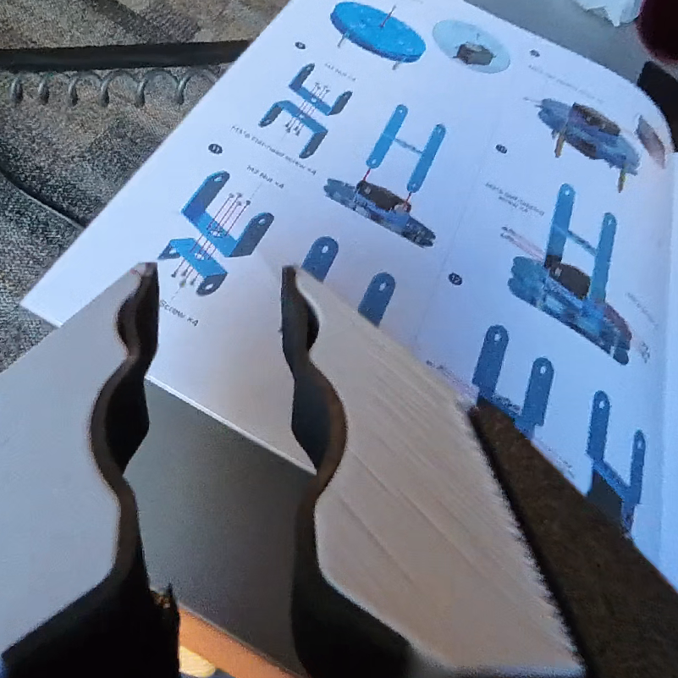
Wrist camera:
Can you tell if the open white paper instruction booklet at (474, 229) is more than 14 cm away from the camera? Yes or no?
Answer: yes
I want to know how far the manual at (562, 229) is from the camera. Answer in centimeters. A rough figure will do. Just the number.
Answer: 29
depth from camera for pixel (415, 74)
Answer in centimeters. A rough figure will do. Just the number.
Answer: 31
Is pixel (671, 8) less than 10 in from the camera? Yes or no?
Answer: no
